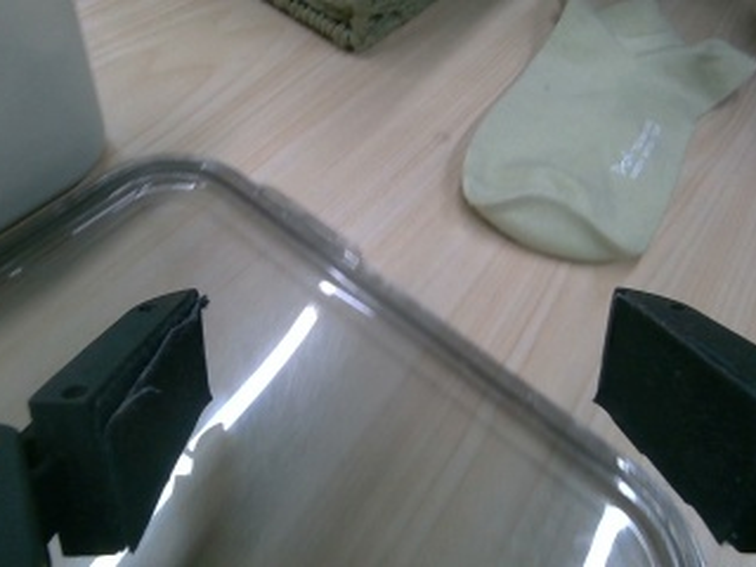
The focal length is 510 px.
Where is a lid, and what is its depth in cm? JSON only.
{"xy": [381, 454], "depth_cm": 13.2}
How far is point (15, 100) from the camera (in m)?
0.120
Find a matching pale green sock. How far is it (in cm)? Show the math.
Pixel: (575, 157)
Edge pixels: (521, 80), (676, 175)
Size in the image = √((676 − 521)² + (175 − 80)²) = 182 px
Actual size ≈ 7.5 cm
Distance from the camera = focal length × actual size / size in the image = 510 × 7.5 / 182 = 21.0 cm
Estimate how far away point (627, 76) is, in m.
0.237
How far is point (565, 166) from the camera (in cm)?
19.9
